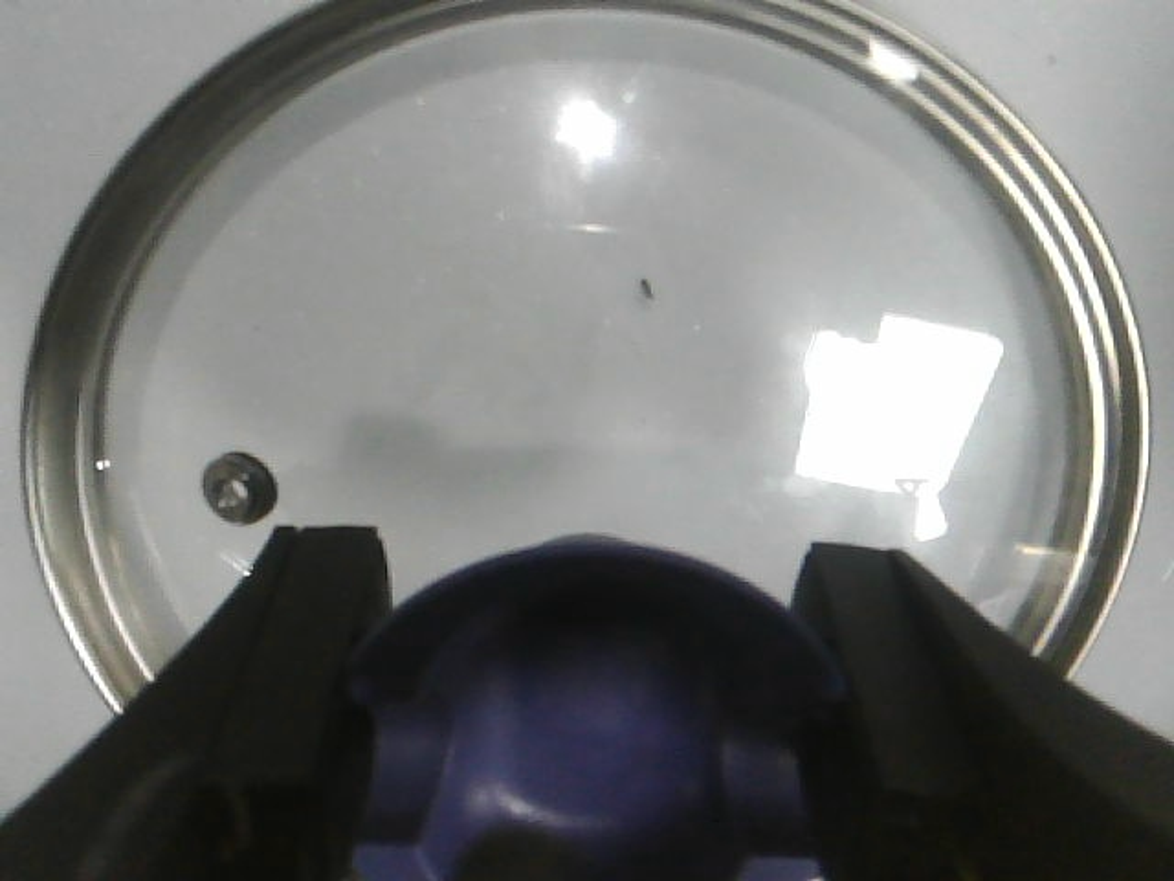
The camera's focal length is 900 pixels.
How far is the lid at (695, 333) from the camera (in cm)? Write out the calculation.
Real size ≈ 16.9 cm
Edges: (34, 361), (1128, 315)
Size in the image = √((1128 − 34)² + (361 − 315)²) = 1095 px
Depth = focal length × real size ÷ size in the image = 900 × 16.9 ÷ 1095 = 13.9 cm
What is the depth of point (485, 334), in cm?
14.4
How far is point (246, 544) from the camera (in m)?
0.159
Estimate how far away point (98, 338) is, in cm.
14.3
